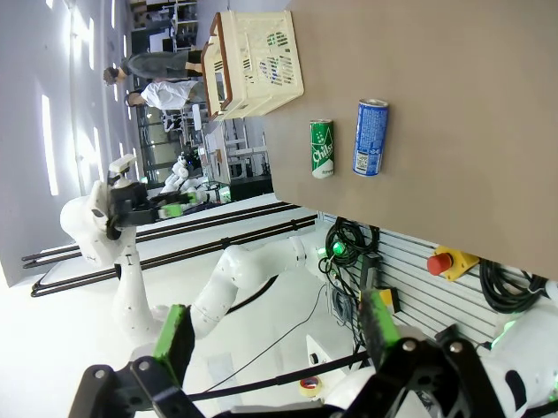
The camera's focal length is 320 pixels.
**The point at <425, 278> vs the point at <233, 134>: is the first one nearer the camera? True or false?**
True.

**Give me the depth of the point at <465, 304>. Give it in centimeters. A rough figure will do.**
57 centimetres.

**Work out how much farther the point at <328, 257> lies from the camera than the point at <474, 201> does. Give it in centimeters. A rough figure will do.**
63 centimetres.

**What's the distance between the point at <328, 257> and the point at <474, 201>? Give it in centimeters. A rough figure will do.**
66 centimetres.

